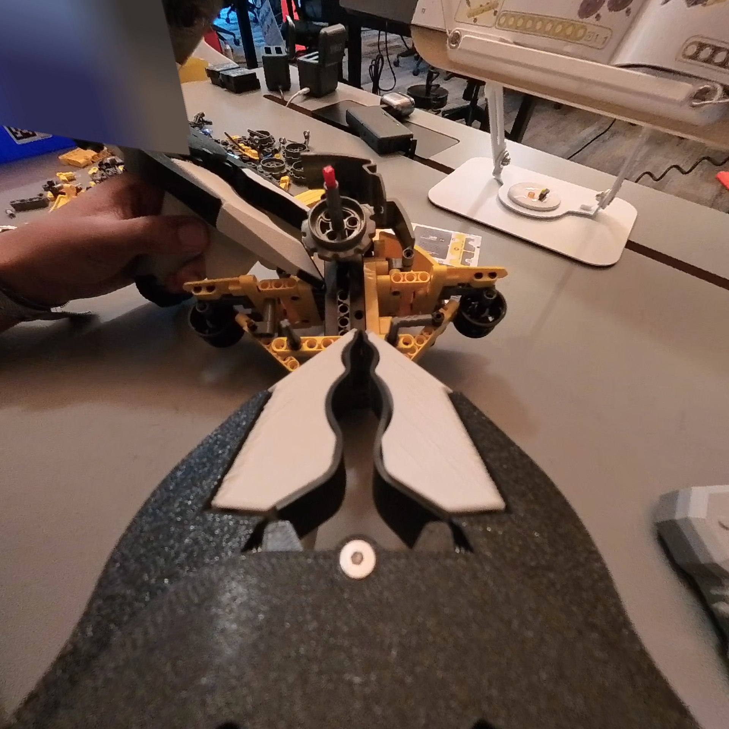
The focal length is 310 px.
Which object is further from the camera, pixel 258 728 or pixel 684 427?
pixel 684 427

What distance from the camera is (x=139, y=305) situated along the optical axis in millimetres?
266

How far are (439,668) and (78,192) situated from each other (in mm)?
508

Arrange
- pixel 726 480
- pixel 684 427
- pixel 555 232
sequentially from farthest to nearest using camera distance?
pixel 555 232
pixel 684 427
pixel 726 480

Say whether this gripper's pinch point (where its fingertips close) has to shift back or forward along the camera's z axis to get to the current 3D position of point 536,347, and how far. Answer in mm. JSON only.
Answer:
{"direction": "forward", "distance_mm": 102}

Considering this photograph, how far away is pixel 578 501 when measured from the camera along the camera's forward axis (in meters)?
0.187

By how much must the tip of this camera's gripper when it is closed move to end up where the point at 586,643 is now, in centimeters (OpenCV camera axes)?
(3.1, 5.4, -11.0)

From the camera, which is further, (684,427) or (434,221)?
(434,221)

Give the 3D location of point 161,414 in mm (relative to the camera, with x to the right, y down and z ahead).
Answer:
(-139, 34, 209)

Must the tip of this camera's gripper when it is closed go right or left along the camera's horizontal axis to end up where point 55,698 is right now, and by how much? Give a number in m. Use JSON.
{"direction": "left", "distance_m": 0.042}

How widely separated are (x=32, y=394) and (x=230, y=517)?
0.838 feet

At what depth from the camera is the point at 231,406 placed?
0.215m

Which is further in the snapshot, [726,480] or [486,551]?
[726,480]

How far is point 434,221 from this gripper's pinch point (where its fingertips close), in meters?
0.269

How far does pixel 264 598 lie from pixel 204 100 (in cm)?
77.0

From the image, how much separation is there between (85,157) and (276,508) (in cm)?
56.5

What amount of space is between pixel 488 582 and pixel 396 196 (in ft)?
1.382

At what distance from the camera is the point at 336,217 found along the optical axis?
157mm

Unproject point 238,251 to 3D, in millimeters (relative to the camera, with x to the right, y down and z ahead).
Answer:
(-77, -69, 187)

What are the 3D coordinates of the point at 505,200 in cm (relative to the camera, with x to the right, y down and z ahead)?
(17.4, -20.2, 37.6)

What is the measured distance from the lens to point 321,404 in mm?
91

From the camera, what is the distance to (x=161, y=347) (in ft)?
0.792

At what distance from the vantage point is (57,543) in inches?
6.49

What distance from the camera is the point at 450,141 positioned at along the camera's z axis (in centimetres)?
49.3

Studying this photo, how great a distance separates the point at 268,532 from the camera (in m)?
0.060

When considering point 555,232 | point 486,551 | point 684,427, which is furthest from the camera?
point 555,232
